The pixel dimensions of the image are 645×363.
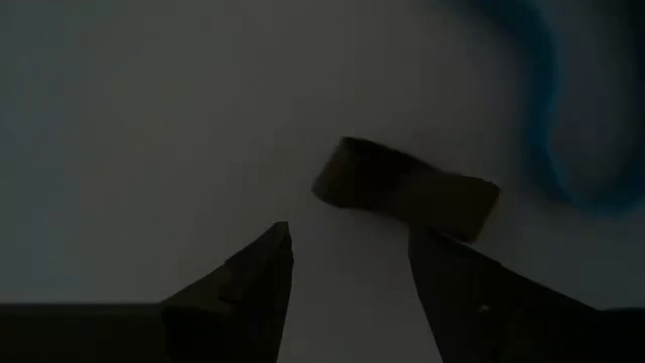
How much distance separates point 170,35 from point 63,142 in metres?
0.066

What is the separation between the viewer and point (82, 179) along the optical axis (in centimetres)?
13.8

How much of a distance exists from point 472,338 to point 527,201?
6.2cm

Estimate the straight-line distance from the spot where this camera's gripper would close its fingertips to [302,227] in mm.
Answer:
24

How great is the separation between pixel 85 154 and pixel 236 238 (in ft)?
0.245

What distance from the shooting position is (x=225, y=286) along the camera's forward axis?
6.4 cm

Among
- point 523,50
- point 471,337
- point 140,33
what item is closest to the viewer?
point 471,337

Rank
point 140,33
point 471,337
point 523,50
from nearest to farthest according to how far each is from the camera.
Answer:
point 471,337, point 523,50, point 140,33

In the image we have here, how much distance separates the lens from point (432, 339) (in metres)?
0.122

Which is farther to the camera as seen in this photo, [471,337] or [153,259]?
[153,259]

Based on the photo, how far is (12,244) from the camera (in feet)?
0.484

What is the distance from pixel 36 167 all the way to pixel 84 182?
2.4cm

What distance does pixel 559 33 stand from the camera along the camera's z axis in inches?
4.09

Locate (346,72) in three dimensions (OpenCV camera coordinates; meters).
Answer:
(0.008, -0.040, 0.116)

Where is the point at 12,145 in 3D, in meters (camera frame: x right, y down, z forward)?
(-0.137, -0.017, 0.142)

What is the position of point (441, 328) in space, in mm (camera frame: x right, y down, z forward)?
(30, 37, 84)

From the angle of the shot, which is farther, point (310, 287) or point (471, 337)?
point (310, 287)

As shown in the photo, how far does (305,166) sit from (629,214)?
110mm

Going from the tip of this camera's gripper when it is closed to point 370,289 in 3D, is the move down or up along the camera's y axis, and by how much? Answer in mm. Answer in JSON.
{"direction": "down", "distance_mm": 21}

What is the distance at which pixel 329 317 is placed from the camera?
0.419 feet

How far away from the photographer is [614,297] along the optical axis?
11.1 cm

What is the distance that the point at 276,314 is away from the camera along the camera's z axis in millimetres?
82

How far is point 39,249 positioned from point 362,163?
5.93 inches

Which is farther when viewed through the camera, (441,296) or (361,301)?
(361,301)

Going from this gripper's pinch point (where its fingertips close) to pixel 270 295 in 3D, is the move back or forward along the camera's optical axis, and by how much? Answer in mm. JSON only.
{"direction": "back", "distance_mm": 34}

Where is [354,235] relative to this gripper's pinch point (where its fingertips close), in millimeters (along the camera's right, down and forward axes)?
(1, 0, 13)

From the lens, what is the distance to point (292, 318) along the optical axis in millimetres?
130
